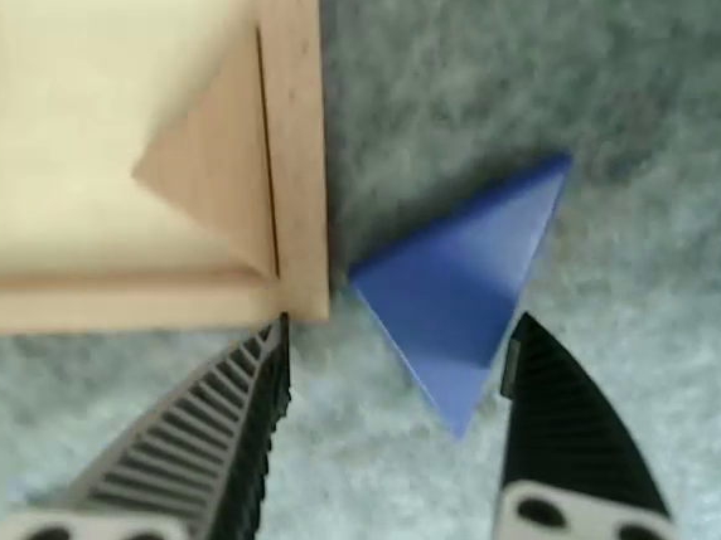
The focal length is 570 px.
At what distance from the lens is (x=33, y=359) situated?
11.9cm

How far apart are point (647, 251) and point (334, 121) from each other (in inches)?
2.72

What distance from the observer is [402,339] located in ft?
0.37

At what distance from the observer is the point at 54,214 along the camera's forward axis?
0.10 m

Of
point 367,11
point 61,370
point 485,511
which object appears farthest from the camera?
point 485,511

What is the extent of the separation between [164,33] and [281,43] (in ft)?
0.07

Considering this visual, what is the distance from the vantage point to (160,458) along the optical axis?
3.30 inches

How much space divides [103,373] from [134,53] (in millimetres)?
67

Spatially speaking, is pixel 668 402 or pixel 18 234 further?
pixel 668 402

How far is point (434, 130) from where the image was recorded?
10.6 cm

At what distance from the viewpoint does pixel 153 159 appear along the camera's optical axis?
96 millimetres

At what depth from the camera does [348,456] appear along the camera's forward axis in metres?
0.14

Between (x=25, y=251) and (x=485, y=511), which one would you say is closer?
(x=25, y=251)

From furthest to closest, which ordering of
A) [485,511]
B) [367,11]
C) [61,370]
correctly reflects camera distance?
[485,511] > [61,370] > [367,11]

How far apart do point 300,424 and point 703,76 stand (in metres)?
0.11

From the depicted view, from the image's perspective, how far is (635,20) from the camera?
0.10 meters

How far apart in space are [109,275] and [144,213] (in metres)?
0.01

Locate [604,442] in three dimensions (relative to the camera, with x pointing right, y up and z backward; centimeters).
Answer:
(3.5, -2.5, -8.6)

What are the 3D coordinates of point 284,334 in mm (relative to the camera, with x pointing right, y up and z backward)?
(-15, -12, -111)

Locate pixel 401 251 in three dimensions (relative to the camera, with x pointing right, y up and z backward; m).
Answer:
(0.008, 0.004, -0.107)

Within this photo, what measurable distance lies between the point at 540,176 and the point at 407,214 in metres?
0.03

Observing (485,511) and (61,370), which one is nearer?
(61,370)

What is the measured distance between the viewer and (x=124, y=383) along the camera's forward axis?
0.12 m
